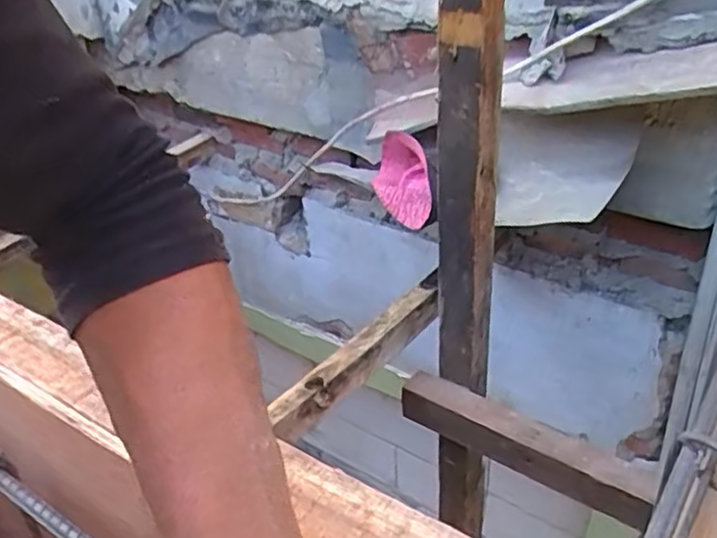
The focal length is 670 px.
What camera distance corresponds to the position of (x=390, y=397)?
1.697m

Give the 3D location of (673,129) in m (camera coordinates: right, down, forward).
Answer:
(0.492, -0.218, 1.026)

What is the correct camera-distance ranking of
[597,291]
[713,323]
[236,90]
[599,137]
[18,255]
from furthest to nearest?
[236,90]
[18,255]
[597,291]
[713,323]
[599,137]

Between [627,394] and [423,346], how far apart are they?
489 mm

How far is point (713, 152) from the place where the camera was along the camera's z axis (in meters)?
1.014

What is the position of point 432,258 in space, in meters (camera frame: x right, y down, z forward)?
(0.162, -0.024, 1.447)

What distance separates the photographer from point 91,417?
1.524 feet

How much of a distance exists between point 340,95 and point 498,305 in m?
0.536

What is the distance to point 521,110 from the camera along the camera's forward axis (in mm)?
1020

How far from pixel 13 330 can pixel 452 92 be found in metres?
0.534

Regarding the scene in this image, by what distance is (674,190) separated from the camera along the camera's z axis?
1.064 m

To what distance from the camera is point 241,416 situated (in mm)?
285

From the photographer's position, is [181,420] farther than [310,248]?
No

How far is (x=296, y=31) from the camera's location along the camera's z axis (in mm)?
1353

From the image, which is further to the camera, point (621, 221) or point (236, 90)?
point (236, 90)

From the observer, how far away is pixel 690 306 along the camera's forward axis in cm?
115.4

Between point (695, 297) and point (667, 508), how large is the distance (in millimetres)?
791

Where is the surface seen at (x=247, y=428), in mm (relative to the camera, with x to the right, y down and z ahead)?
(-46, 67, 284)

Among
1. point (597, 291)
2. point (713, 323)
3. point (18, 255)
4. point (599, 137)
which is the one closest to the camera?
point (599, 137)

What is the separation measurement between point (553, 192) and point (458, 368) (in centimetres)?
31.6

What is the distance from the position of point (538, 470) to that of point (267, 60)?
39.00 inches

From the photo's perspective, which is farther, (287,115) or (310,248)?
(310,248)

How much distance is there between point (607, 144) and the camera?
39.65 inches
